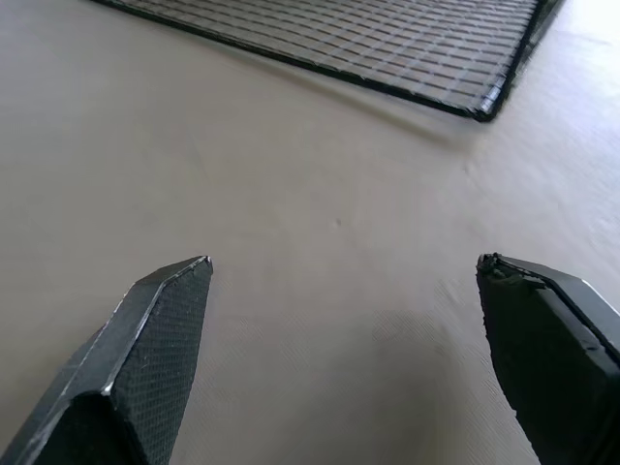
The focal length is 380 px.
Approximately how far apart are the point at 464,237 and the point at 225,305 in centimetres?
7.9

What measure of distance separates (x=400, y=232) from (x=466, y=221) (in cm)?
2.4

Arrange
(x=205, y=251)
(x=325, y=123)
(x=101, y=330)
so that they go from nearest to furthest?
(x=101, y=330) → (x=205, y=251) → (x=325, y=123)

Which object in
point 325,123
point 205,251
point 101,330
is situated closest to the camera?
point 101,330

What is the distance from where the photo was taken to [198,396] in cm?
8.9

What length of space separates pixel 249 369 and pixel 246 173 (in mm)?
76

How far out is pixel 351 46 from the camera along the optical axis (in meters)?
0.221

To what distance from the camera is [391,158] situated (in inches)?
5.93

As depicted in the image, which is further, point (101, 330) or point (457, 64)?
point (457, 64)

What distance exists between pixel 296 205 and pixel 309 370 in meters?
0.059

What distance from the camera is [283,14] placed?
0.251 metres

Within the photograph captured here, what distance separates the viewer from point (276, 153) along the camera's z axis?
15.1 cm

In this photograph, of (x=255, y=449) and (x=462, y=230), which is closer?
(x=255, y=449)

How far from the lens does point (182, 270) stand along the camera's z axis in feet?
0.281

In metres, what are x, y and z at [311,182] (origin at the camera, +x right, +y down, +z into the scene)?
(0.002, -0.018, 0.139)

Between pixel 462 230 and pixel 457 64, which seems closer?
pixel 462 230

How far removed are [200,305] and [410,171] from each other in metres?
0.092

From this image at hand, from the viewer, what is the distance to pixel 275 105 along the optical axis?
0.579 feet

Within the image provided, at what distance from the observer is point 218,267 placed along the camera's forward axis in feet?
0.372

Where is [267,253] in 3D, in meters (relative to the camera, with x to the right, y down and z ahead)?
(-0.012, 0.007, 0.119)

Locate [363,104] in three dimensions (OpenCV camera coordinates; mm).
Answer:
(27, -60, 179)

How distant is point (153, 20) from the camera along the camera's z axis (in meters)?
0.236

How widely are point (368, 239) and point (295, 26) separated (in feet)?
0.577
